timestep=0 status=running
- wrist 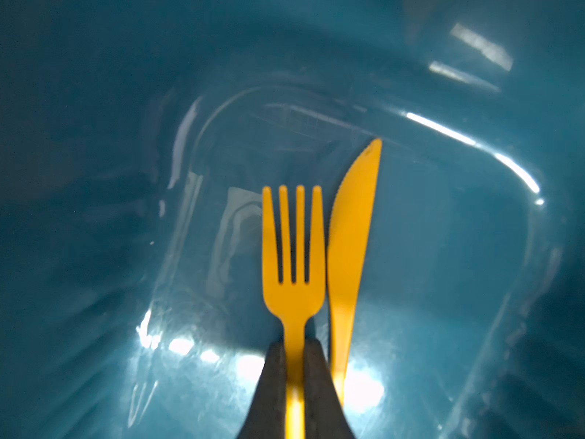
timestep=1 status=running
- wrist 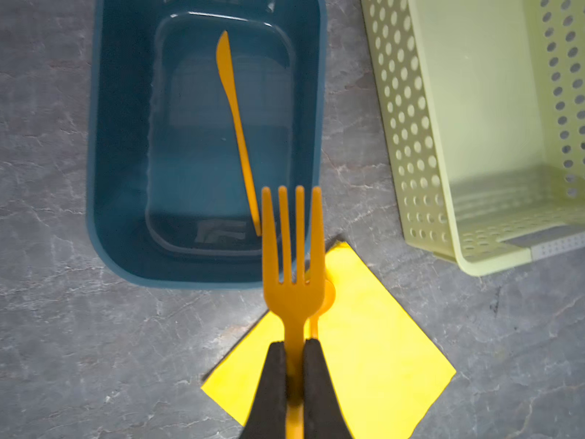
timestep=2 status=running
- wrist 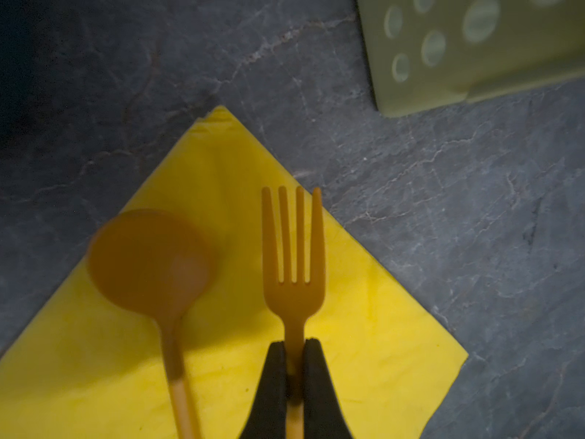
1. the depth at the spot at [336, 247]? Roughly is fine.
121 millimetres
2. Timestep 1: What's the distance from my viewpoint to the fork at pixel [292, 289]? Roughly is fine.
90 millimetres
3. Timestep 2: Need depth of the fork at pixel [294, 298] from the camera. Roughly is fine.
89 millimetres
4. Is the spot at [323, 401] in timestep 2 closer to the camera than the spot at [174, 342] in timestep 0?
yep
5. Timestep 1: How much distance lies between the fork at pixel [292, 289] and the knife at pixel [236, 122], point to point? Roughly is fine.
197 millimetres
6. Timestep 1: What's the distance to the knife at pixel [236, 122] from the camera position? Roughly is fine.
241 millimetres
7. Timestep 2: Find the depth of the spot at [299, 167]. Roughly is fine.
113 millimetres
